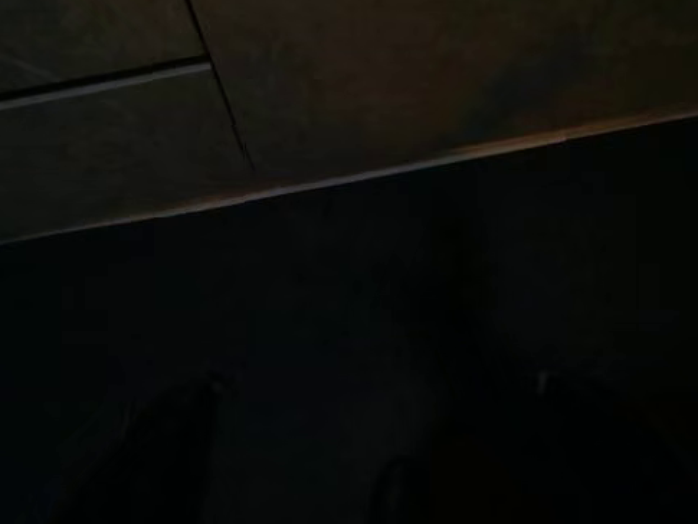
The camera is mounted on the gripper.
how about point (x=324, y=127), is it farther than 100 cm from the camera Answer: No.
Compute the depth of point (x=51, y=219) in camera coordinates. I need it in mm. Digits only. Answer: 593
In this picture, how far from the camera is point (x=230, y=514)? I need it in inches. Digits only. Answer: 25.9
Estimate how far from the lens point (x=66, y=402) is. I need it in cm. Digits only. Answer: 69.5
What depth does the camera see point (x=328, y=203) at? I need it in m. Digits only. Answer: 0.724
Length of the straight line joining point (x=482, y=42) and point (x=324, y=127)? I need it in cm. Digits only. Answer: 15.4
